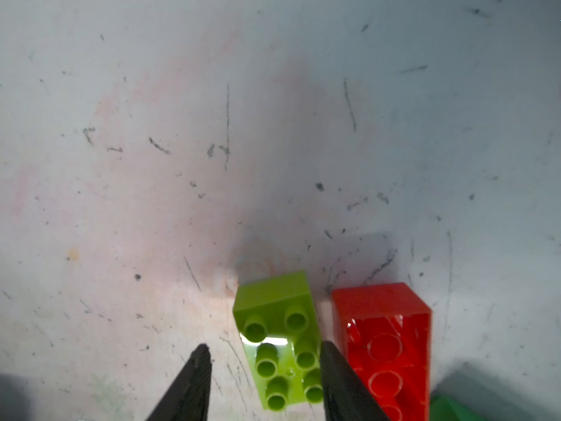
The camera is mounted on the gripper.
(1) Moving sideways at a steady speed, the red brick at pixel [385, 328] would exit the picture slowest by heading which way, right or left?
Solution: left
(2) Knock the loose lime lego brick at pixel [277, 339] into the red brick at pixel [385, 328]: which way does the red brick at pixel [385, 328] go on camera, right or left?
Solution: right
